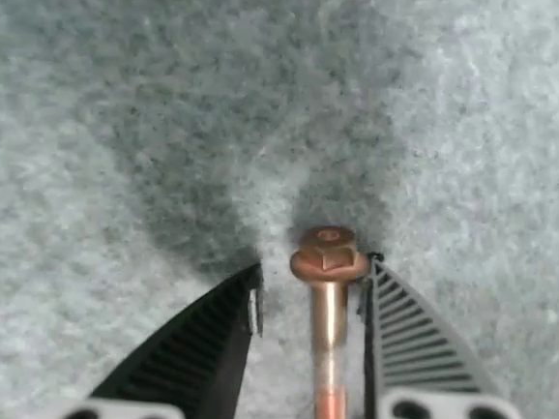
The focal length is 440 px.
Prompt: Checking: how far is the point at (112, 259) from my camera right now? Use m. Number only.
Response: 0.110

Prompt: Find the distance between the point at (442, 75) and the camera. Use m. Number only.
Response: 0.118

Prompt: I need the actual distance from the point at (41, 216) to the point at (333, 44), not the on-screen one. Use m. Number only.
Response: 0.082

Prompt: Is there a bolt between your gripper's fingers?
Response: Yes, there is a bolt between my gripper's fingers.

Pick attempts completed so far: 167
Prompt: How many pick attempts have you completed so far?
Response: I have completed 167 pick attempts so far.

Prompt: Compute the depth of the flange bolt at (327, 315) in camera coordinates. Use m. Number only.
Response: 0.114

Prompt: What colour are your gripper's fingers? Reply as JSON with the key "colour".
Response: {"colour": "black"}

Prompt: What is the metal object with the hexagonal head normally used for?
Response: Fastening parts together

